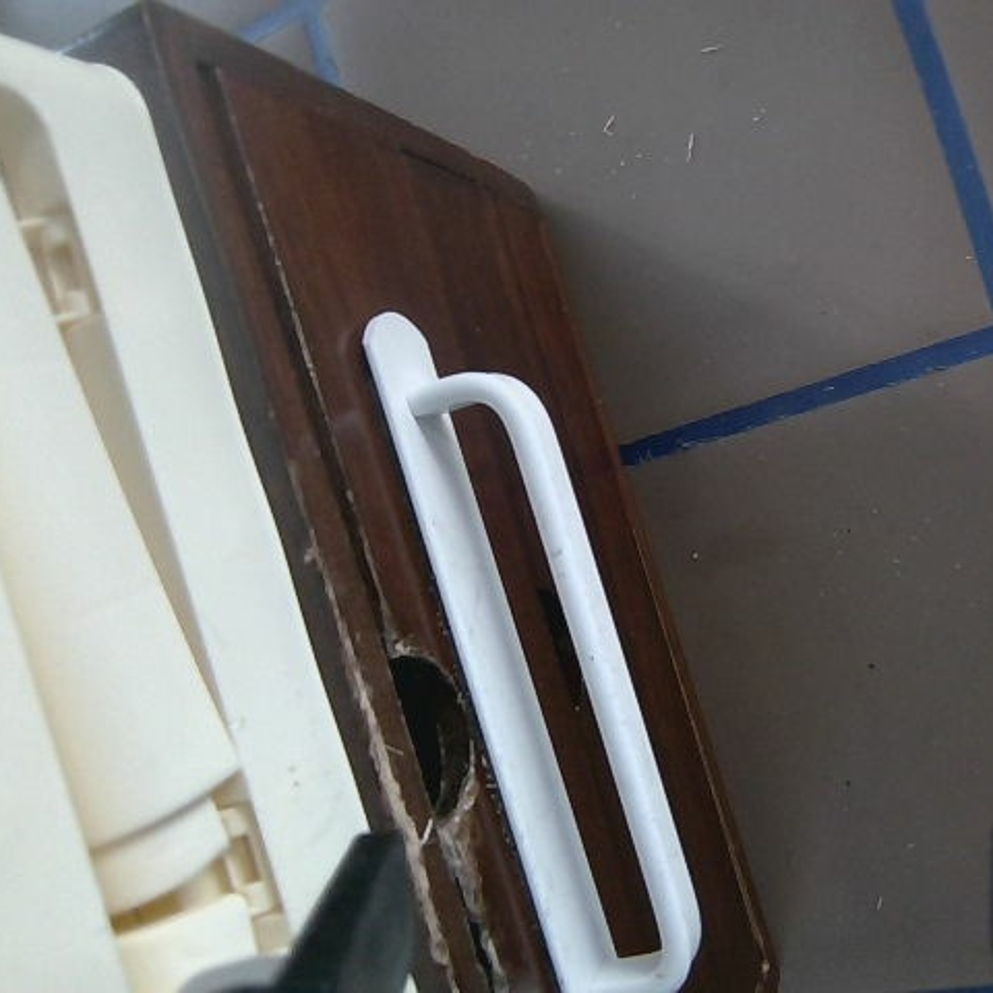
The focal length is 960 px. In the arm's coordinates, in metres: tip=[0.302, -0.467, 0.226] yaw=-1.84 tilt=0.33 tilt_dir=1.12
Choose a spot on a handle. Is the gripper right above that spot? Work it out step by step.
Handle: at (418, 402)
Spot straight below the gripper: (842, 619)
Gap right in the picture ≈ -0.084 m
Gap up in the picture ≈ 0.079 m
Picture right, in the arm's axes = (cos(yaw), sin(yaw)) = (cos(-1.84), sin(-1.84)) = (-0.266, -0.964)
Picture up, in the arm's axes = (-sin(yaw), cos(yaw)) = (0.964, -0.266)
Move = gap right × picture right + gap up × picture up = -0.084 × (-0.266, -0.964) + 0.079 × (0.964, -0.266) = (0.099, 0.060) m
New position = tip + move = (0.302, -0.467) + (0.099, 0.060) = (0.401, -0.407) m
Length of the move = √(0.099² + 0.060²) = 0.116 m
Lined up (within 0.02 m)? 0.116 ≥ 0.02, so no
